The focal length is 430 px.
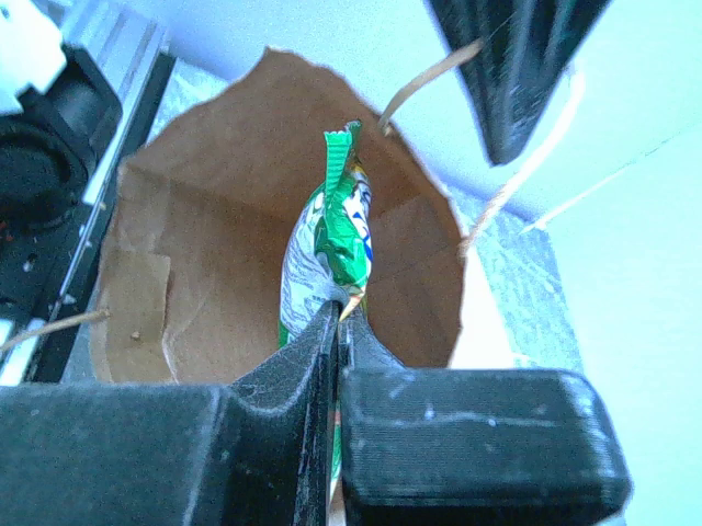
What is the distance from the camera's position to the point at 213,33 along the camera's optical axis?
541mm

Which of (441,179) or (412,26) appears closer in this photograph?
(412,26)

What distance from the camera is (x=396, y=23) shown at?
53.2 cm

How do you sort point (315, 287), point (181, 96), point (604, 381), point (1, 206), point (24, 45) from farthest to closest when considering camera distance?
1. point (604, 381)
2. point (181, 96)
3. point (1, 206)
4. point (24, 45)
5. point (315, 287)

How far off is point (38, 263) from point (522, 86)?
371 millimetres

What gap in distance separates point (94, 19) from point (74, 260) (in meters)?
0.301

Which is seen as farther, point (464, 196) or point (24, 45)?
point (464, 196)

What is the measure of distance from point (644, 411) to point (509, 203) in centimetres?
40.9

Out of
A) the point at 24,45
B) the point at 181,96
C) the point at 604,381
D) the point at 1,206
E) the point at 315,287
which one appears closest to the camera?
the point at 315,287

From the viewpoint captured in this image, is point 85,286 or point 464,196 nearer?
point 85,286

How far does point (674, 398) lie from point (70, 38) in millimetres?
864

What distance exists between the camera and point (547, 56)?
0.539 ft

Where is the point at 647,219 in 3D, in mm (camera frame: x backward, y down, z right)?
(-689, -65, 465)

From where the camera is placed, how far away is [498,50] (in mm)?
149

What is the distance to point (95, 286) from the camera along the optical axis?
0.365 m

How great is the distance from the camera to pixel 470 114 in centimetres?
64.6

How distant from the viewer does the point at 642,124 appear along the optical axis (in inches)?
26.18

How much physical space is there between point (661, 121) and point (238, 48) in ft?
2.087

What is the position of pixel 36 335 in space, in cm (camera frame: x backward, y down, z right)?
(-32.3, 5.8, -24.5)

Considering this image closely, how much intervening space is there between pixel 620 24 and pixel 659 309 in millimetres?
402

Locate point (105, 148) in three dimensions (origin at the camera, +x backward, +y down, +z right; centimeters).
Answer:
(-29.8, -7.8, -17.7)

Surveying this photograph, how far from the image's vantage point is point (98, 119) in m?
0.288

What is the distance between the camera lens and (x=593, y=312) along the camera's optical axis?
0.721 meters
